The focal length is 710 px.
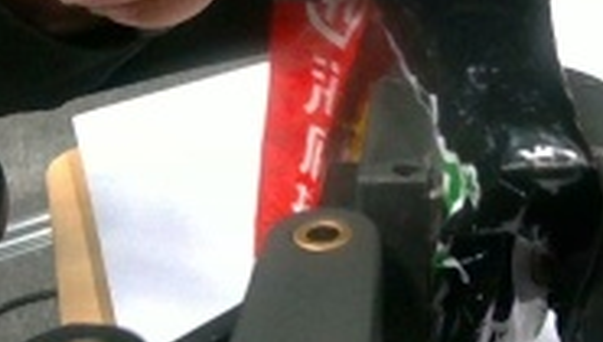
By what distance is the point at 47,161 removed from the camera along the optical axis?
161.0 cm

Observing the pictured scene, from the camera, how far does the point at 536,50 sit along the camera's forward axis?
8.9cm

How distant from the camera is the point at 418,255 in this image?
3.07 inches

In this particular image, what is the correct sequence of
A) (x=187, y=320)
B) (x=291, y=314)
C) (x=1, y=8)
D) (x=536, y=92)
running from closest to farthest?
1. (x=291, y=314)
2. (x=536, y=92)
3. (x=1, y=8)
4. (x=187, y=320)

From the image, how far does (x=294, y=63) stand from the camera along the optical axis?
0.194 m

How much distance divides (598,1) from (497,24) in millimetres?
598

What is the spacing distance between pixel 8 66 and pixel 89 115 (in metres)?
0.306

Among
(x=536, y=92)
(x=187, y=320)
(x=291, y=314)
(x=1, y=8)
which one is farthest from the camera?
(x=187, y=320)

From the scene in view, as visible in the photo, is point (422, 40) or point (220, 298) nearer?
point (422, 40)

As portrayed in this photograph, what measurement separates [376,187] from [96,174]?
48.0 centimetres

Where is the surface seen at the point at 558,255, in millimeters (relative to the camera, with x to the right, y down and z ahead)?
(30, 10, 80)

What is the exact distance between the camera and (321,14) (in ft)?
0.588

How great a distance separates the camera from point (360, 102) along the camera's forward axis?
0.586 feet

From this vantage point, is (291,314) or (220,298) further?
(220,298)

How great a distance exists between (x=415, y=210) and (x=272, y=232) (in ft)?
0.050

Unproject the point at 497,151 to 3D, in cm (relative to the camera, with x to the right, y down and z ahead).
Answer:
(2.2, -0.2, 7.6)

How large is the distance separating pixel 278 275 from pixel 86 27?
9.46 inches

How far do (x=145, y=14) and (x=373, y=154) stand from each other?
0.649ft

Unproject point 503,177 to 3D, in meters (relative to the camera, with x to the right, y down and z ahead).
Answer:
(0.022, 0.001, 0.075)

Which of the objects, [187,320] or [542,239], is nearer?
[542,239]

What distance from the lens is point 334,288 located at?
0.213 ft

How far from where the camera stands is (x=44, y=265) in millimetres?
1419

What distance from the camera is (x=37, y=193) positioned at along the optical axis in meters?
1.532
